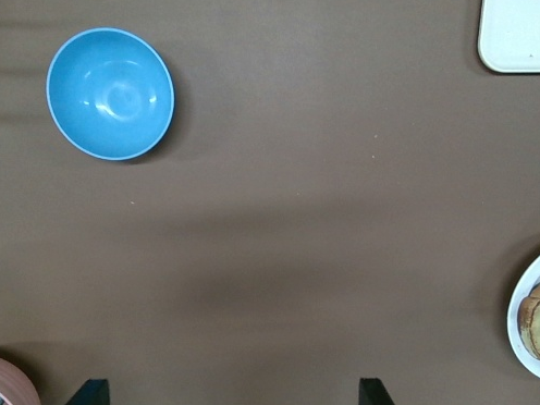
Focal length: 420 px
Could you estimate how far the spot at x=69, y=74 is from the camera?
Roughly 17.6 inches.
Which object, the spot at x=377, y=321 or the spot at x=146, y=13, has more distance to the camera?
The spot at x=377, y=321 is the more distant one.
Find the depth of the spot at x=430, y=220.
I'd estimate 20.8 inches.
